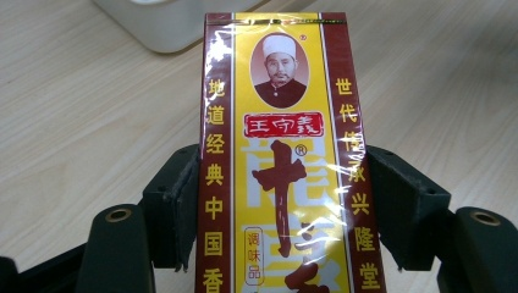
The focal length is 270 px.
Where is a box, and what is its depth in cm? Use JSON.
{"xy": [288, 241], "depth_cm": 7.3}
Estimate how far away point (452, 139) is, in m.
0.181
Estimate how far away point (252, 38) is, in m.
0.094
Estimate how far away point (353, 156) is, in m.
0.082
